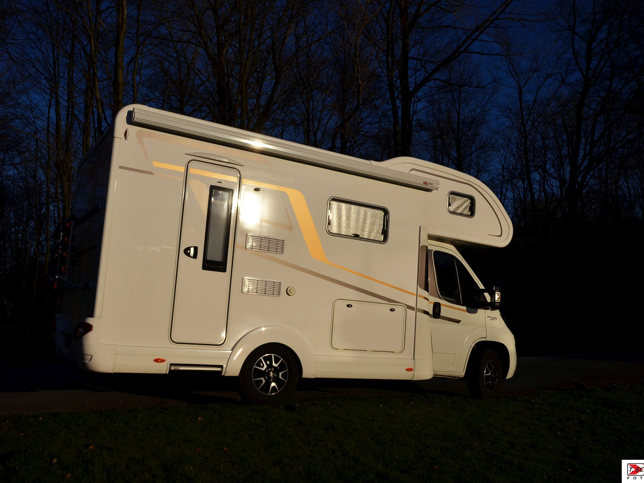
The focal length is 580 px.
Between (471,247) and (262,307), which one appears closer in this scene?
(262,307)

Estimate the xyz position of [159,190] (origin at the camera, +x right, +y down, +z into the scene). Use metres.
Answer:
(-1.70, -0.54, 6.06)

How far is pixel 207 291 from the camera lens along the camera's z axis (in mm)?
6160

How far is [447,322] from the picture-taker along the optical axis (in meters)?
8.04

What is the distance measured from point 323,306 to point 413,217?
1.85 metres

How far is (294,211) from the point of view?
6833 millimetres

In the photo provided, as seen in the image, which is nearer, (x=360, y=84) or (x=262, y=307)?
(x=262, y=307)

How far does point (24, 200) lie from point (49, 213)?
4.02m

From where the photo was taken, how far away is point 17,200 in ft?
93.2

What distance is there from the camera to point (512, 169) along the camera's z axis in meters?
31.0

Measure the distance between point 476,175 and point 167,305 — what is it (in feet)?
85.8

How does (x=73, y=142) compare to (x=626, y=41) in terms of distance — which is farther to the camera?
(x=626, y=41)

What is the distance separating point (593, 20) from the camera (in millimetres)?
26798

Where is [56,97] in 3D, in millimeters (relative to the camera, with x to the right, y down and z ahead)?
(-8829, -4792, 19088)

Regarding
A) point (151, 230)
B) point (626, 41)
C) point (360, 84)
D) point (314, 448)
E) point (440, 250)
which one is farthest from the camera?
point (626, 41)

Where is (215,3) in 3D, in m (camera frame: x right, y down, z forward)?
(-2.76, -6.16, 15.00)

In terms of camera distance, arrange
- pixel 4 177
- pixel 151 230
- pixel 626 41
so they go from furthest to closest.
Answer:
pixel 626 41 → pixel 4 177 → pixel 151 230

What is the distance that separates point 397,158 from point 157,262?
370cm

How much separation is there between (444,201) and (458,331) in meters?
1.83

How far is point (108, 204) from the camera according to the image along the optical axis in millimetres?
5810

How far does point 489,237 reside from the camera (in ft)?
28.5

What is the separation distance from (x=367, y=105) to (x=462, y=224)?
8.25 meters

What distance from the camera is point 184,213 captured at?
6.14 meters
